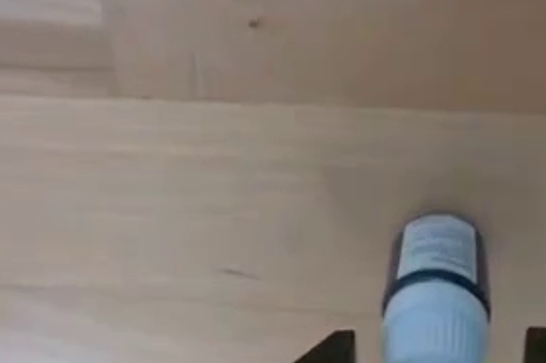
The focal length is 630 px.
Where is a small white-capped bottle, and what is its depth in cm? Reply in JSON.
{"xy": [437, 299], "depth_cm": 9.9}
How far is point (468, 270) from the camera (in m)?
0.108
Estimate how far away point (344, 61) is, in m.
0.113
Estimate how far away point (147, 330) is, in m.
0.150
